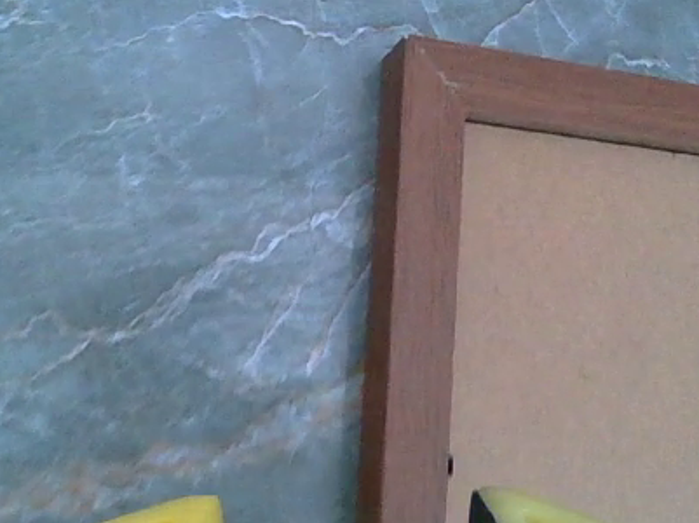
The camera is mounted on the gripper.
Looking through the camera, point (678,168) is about 18 cm away.
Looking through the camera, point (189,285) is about 15 cm away.
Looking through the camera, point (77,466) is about 14 cm away.
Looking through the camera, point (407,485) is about 14 cm away.
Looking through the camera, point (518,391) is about 17 cm away.
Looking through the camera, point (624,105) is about 17 cm away.
